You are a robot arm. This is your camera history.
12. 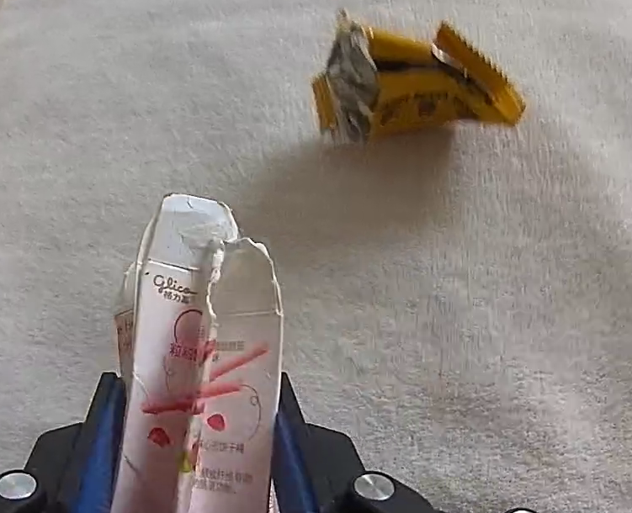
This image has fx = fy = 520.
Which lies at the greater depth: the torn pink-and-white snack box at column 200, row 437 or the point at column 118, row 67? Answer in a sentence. Of the torn pink-and-white snack box at column 200, row 437 and the point at column 118, row 67, the camera is farther from the point at column 118, row 67.
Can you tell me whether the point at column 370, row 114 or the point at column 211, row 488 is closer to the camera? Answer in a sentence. Comparing how far the point at column 370, row 114 and the point at column 211, row 488 are from the camera, the nearer is the point at column 211, row 488.
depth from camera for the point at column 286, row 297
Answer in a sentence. The distance between the lens and the point at column 286, row 297 is 174 mm.
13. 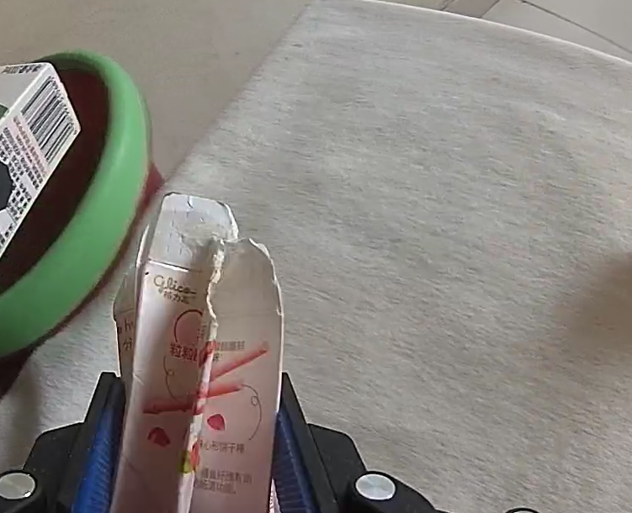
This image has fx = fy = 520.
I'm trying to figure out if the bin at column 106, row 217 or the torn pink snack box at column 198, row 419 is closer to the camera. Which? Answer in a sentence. Comparing the bin at column 106, row 217 and the torn pink snack box at column 198, row 419, the smaller distance from the camera belongs to the torn pink snack box.
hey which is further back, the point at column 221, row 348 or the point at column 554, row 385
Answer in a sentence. Out of the point at column 221, row 348 and the point at column 554, row 385, the one further from the camera is the point at column 554, row 385.
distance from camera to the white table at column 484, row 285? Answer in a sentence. Looking through the camera, the white table at column 484, row 285 is about 231 mm away.
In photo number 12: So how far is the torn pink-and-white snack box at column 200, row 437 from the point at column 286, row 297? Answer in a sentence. The distance from the torn pink-and-white snack box at column 200, row 437 to the point at column 286, row 297 is 85 mm.
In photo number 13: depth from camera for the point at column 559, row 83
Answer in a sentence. As far as I can tell, the point at column 559, row 83 is 296 mm from the camera.
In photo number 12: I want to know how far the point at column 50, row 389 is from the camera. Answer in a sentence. Measured from the camera, the point at column 50, row 389 is 169 mm away.
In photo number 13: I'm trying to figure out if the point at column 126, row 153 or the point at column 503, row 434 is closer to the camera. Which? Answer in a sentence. Measured from the camera, the closer of the point at column 126, row 153 and the point at column 503, row 434 is the point at column 503, row 434.
